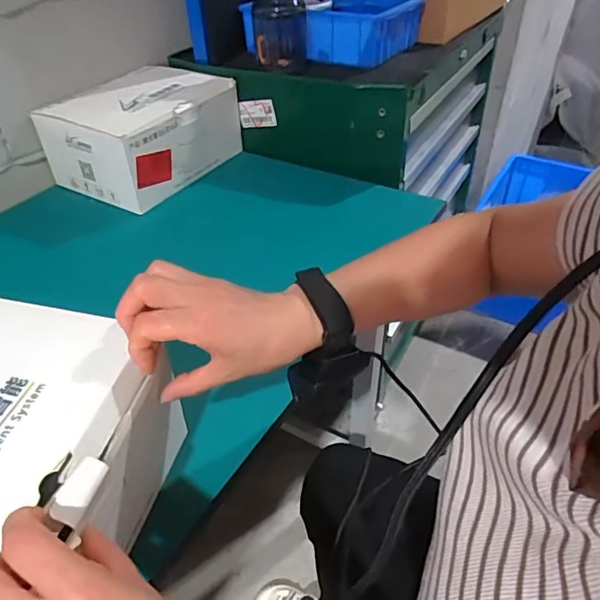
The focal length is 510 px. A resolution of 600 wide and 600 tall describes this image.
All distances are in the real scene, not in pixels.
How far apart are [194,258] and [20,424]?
505 millimetres

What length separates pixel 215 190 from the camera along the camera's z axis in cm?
85.1

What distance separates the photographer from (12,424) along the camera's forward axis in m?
0.328

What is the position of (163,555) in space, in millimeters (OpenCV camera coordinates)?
(-106, 199, 396)

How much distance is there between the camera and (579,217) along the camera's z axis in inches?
13.85

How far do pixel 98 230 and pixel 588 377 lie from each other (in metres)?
0.701

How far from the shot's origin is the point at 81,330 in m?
0.391

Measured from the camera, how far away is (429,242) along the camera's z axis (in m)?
0.439

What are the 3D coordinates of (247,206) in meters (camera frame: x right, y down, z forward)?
(-0.085, -0.152, 0.828)

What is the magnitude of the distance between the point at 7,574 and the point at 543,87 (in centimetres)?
222.7

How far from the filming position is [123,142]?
2.372ft

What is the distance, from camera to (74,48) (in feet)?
2.843

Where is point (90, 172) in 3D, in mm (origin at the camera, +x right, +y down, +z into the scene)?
(-329, -201, 801)

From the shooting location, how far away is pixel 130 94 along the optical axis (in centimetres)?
83.7

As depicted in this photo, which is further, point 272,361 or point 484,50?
point 484,50

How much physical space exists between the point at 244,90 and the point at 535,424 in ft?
2.582

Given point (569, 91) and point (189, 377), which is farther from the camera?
point (569, 91)

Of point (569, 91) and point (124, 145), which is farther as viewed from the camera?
point (569, 91)

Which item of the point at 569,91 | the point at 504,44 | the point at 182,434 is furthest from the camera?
the point at 569,91

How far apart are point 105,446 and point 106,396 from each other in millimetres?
35

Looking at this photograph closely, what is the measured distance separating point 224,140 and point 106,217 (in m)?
0.247

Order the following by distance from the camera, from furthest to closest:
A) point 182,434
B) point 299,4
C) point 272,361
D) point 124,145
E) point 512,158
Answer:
point 512,158
point 299,4
point 124,145
point 182,434
point 272,361

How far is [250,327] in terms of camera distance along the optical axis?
1.187 feet
